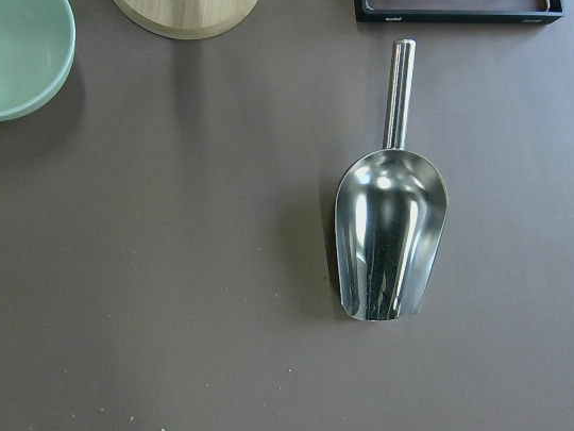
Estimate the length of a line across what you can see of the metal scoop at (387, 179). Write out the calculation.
True span ≈ 8.4 cm
Endpoints: (341, 179), (441, 179)
Span in the image = 441 − 341 = 100 px
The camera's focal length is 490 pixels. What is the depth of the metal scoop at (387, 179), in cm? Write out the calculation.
Depth = focal length × true span ÷ span in the image = 490 × 8.4 ÷ 100 = 41.2 cm
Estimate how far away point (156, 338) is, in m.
0.406
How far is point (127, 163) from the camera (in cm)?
42.4
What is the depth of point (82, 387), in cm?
39.2
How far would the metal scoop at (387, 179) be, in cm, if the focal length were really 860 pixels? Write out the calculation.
Depth = focal length × true span ÷ span in the image = 860 × 8.4 ÷ 100 = 72.2 cm
